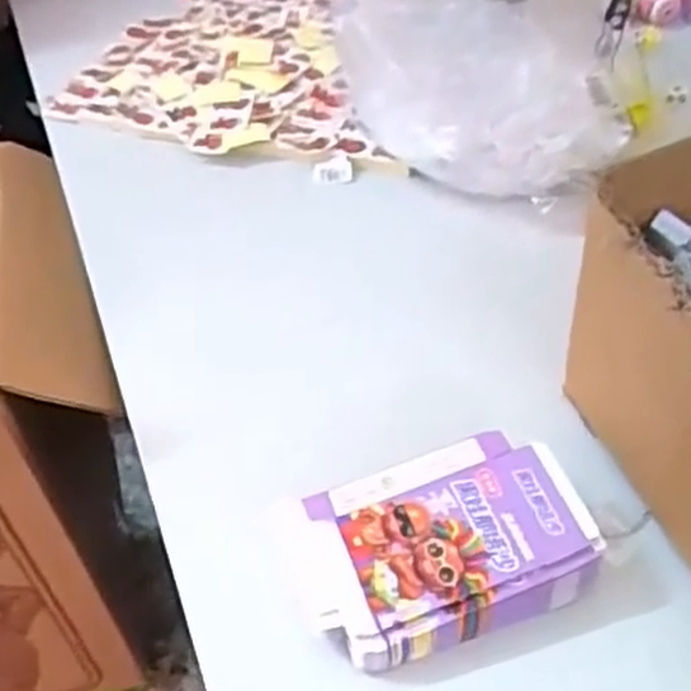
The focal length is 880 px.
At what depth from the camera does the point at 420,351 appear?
0.772m

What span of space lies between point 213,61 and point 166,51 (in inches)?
2.31

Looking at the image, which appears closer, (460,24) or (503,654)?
(503,654)

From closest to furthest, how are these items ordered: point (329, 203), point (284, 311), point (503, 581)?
point (503, 581) → point (329, 203) → point (284, 311)

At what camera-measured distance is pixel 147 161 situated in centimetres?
76.0

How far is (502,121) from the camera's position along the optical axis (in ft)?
2.100

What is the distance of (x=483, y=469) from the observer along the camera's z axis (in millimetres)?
465

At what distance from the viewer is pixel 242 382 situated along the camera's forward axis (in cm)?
87.0

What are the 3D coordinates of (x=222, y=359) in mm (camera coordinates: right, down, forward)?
(-121, 14, 868)

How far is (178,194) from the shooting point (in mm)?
767

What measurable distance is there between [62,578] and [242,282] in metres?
0.310

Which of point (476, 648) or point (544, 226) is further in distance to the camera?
point (544, 226)

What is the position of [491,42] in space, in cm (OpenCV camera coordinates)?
(10.5, -21.8, 62.8)

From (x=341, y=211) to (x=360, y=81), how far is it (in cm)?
11.9

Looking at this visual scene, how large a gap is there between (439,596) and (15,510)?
41.2cm

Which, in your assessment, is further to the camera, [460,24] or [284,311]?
[284,311]

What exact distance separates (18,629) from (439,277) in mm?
497

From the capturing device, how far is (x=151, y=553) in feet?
4.020

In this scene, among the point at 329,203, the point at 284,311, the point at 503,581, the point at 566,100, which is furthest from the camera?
the point at 284,311

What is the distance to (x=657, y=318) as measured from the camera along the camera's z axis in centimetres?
39.5

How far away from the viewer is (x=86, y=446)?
1160 mm

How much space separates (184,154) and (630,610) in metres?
0.505

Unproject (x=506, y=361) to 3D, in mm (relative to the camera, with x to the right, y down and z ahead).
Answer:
(132, 13, 714)
